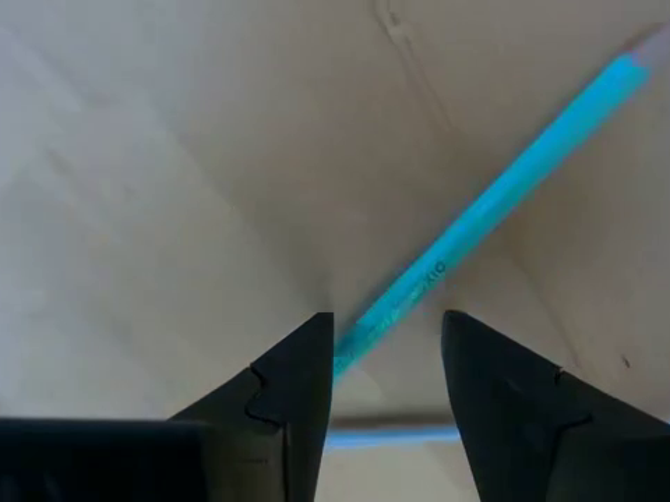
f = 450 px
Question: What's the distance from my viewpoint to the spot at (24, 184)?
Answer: 10.4cm.

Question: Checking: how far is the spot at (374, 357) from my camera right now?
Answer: 11.8cm.

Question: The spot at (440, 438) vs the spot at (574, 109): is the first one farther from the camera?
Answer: Yes.

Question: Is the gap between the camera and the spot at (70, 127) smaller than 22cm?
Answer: Yes.

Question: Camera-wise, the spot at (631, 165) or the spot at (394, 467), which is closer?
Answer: The spot at (631, 165).

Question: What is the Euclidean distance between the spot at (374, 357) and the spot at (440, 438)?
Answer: 3.3cm.

